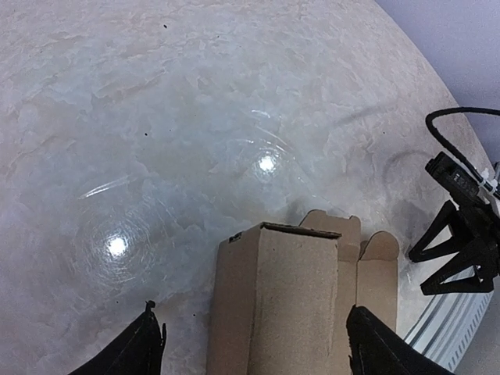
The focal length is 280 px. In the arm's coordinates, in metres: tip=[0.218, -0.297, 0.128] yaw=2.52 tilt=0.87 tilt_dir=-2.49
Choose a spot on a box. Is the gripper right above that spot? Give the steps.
Box: pixel (289, 305)
Where the gripper would land: (203, 305)
Offset right in the picture ≈ 0.028 m
Offset up in the picture ≈ 0.004 m
Picture right, in the arm's axes = (cos(yaw), sin(yaw)) = (cos(2.52), sin(2.52)) = (-0.813, 0.582)
Picture up, in the arm's axes = (-sin(yaw), cos(yaw)) = (-0.582, -0.813)
Move = offset right · picture right + offset up · picture up = 0.028 · (-0.813, 0.582) + 0.004 · (-0.582, -0.813) = (-0.025, 0.013) m
Target = tip + move = (0.218, -0.297) + (-0.025, 0.013) = (0.193, -0.284) m
Distance to move = √((-0.025)² + 0.013²) = 0.028 m
Lined up (within 0.02 m)? 0.028 ≥ 0.02, so no
